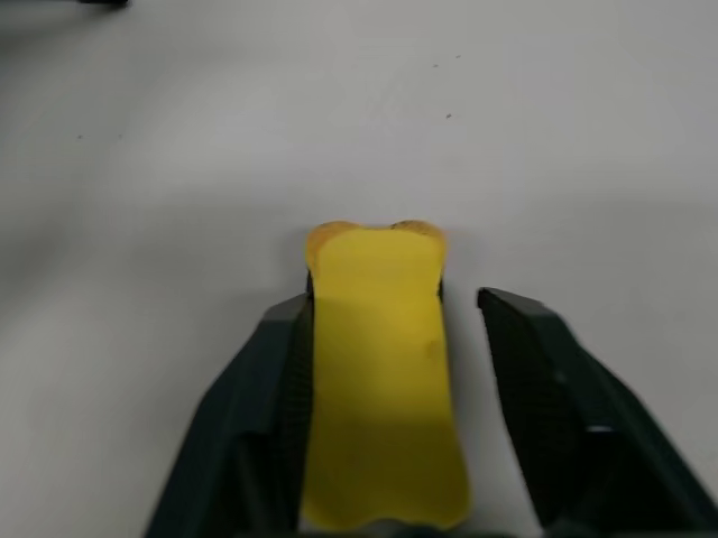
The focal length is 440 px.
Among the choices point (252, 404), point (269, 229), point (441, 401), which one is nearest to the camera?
point (252, 404)

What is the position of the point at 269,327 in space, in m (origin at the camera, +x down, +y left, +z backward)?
(0.010, 0.014, -0.076)

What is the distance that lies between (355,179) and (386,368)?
6.1cm

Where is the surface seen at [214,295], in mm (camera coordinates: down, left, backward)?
(7, 36, -114)

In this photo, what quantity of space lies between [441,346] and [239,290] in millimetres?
54

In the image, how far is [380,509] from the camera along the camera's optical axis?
81 millimetres

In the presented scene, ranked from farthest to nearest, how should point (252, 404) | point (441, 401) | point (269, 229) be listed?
point (269, 229) → point (441, 401) → point (252, 404)

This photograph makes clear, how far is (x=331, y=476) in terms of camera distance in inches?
3.28

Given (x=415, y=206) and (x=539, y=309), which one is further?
(x=415, y=206)

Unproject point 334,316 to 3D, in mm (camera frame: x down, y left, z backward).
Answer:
(11, 4, -97)

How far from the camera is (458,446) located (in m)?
0.086

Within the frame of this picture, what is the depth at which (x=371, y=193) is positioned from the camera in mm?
130

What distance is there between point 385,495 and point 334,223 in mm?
61

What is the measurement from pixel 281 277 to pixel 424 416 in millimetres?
53

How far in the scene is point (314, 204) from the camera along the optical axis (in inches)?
5.02

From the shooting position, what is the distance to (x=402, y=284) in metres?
0.101

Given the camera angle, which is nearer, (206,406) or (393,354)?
(206,406)

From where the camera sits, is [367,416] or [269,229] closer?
[367,416]

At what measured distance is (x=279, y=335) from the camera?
0.244 feet

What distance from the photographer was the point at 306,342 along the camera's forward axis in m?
0.087

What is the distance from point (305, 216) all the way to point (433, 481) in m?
0.075

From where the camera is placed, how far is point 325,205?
12.7cm
